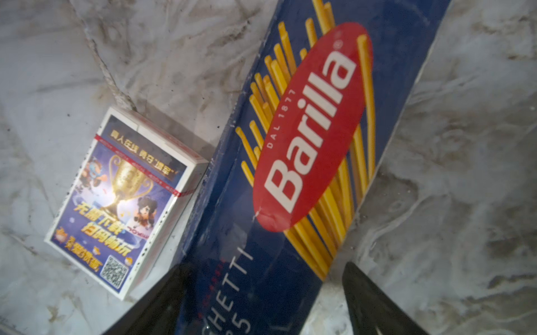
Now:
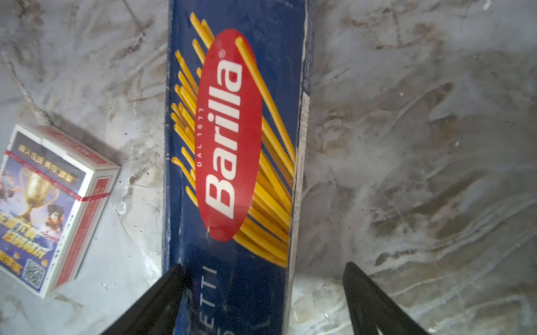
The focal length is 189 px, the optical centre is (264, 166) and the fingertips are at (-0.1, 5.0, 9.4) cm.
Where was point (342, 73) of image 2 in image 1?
[468, 81]
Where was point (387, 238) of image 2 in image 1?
[503, 260]
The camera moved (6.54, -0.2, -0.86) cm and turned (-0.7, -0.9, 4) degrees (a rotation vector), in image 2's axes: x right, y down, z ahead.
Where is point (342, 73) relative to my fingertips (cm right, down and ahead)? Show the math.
Same point in image 1: (468, 81)
Lens distortion: small
With the camera's turn undone = (468, 81) rotated by (0.7, 0.9, -4) degrees = (469, 62)
Disparity in x = 469 - 342 = 127 px
Pixels from centre = 469 - 264 = 205 px
Depth = (focal length · move right - pixels from centre · move ahead) / disparity = (189 · 6.54 - 205 · (-0.86)) / 127 = (1236.06 - (-176.3)) / 127 = 1412.36 / 127 = 11.1 cm
Right of the camera ≈ 4.6 cm
Down from the camera ≈ -5.2 cm
From the fingertips = (right, down, depth) - fingertips = (4.6, -5.2, 11.1) - (-0.1, 5.0, 9.4) = (4.7, -10.2, 1.7) cm
Between the fingers? no
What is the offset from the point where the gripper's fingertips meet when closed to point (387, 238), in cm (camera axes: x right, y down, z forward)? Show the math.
Same point in image 1: (503, 260)
Lens distortion: small
With the camera's turn undone = (503, 260) rotated by (0.7, 0.9, -4) degrees = (516, 242)
Disparity in x = 516 - 387 = 129 px
Pixels from centre = 516 - 264 = 252 px
Depth = (focal length · move right - pixels from centre · move ahead) / disparity = (189 · 6.54 - 252 · (-0.86)) / 129 = (1236.06 - (-216.72)) / 129 = 1452.78 / 129 = 11.3 cm
Right of the camera ≈ 7.4 cm
Down from the camera ≈ 4.0 cm
From the fingertips = (right, down, depth) - fingertips = (7.4, 4.0, 11.3) - (-0.1, 5.0, 9.4) = (7.5, -1.0, 1.9) cm
Between the fingers? no
